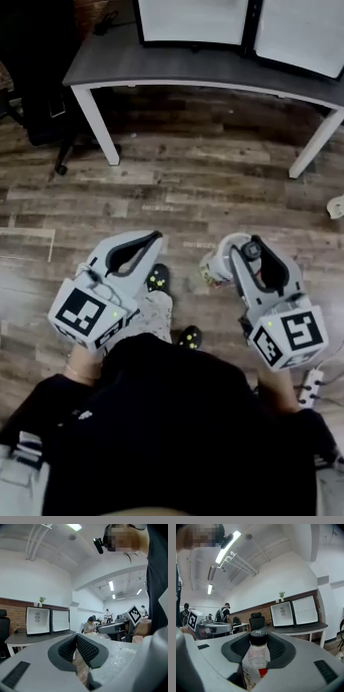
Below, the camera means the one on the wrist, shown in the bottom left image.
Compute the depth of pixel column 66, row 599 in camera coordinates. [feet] roughly 5.7 ft
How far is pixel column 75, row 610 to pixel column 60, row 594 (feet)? roughly 2.8 ft
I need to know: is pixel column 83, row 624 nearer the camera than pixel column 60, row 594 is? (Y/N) N
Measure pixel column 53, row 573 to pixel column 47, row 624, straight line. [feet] roughly 5.8 ft
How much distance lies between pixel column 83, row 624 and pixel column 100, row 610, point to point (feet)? roughly 9.6 ft
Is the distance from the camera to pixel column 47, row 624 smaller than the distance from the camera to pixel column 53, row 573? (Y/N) Y
